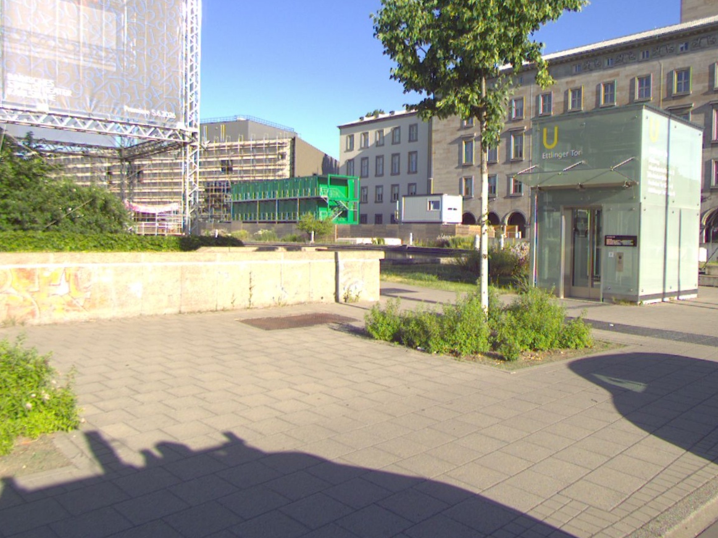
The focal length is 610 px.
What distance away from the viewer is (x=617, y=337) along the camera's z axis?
870cm

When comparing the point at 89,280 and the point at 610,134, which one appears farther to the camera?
the point at 610,134

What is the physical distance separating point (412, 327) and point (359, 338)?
2.26 feet

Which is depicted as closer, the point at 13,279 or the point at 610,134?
the point at 13,279

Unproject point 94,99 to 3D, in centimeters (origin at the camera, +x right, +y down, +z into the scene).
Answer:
(-637, -396, 1482)

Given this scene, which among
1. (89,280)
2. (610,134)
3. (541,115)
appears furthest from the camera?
(541,115)

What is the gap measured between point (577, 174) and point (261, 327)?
29.5 ft

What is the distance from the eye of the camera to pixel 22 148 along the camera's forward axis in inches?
633

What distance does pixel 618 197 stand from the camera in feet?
44.2

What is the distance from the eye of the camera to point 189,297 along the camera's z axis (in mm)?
9626

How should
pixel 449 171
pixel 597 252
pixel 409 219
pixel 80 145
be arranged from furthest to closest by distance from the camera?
1. pixel 449 171
2. pixel 409 219
3. pixel 80 145
4. pixel 597 252

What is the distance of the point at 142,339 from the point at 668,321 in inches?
327

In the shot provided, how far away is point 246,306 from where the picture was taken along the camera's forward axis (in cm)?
1021

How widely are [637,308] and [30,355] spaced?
10.6 metres

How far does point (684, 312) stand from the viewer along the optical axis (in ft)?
37.7

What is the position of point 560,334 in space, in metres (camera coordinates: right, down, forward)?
(2.57, 0.79, 7.76)

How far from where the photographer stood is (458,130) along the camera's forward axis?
7442 cm

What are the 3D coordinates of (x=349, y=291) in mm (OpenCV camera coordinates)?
(-176, 402, 11646)

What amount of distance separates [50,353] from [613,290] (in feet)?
37.4

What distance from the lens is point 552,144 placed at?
14619mm

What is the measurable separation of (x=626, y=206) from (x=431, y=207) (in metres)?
50.4

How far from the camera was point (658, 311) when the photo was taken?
37.8ft

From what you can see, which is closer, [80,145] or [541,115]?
[541,115]
